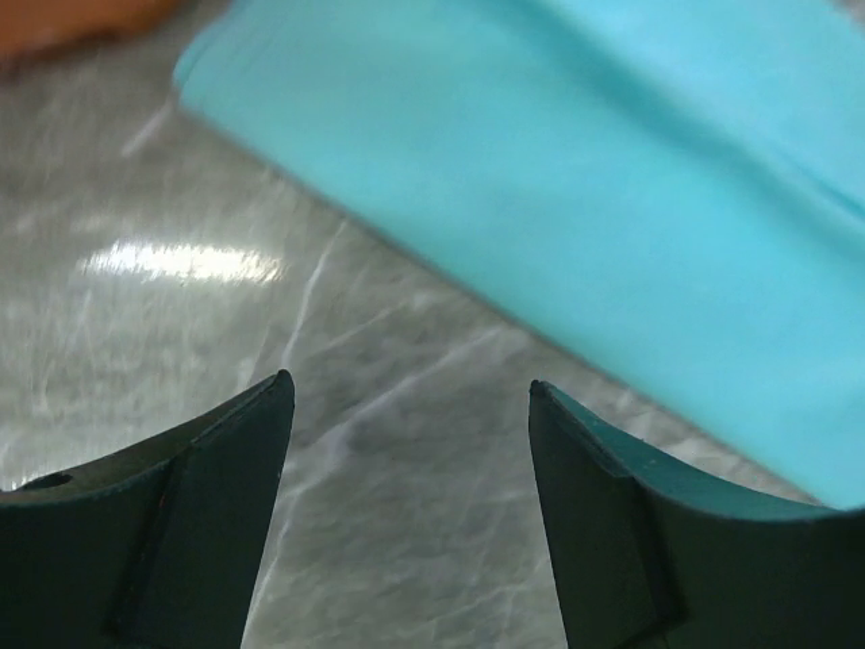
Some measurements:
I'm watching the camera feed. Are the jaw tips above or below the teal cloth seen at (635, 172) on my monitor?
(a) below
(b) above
a

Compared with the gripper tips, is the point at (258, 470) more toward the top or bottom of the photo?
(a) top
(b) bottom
b

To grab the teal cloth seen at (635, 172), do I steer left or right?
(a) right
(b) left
a

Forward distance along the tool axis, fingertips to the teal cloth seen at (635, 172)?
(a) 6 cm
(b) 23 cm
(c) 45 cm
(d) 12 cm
d

